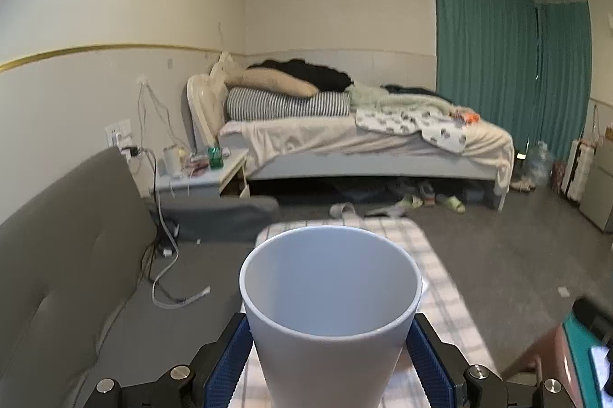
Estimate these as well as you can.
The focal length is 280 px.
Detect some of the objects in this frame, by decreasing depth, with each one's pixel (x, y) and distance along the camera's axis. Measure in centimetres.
striped pillow: [243, 104], 157.7 cm
bed: [313, 146], 156.4 cm
white nightstand: [231, 179], 143.1 cm
white power cable: [163, 113], 112.5 cm

